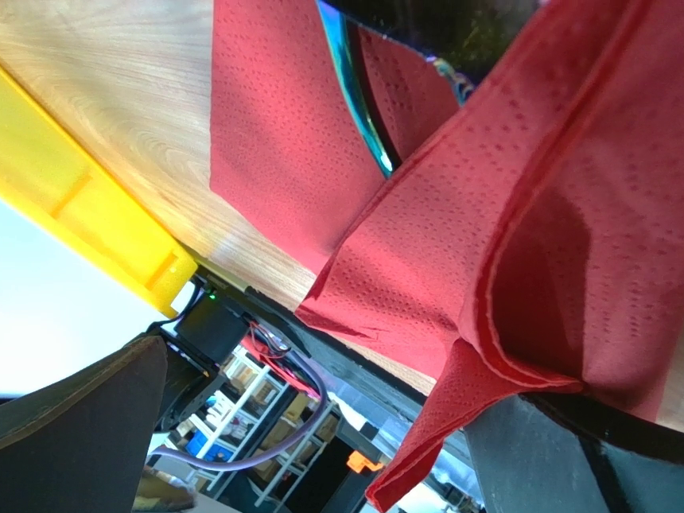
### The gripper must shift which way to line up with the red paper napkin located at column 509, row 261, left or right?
Hmm, right.

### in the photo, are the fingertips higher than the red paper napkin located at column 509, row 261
No.

